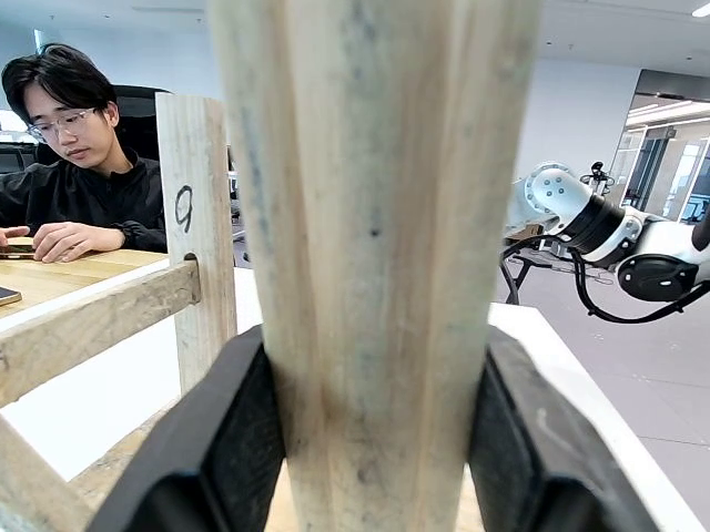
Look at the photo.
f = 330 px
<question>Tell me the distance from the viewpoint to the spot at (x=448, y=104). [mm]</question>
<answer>54 millimeters</answer>
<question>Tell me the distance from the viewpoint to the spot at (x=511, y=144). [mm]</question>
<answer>56 millimeters</answer>
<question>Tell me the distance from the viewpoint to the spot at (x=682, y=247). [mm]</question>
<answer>315 millimeters</answer>
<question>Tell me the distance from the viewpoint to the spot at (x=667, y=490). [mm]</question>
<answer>253 millimeters</answer>
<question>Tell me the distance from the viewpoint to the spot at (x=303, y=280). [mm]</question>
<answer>63 millimeters</answer>
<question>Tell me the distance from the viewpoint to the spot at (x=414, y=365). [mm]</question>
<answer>66 millimeters</answer>
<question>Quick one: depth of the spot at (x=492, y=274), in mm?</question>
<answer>61 millimeters</answer>
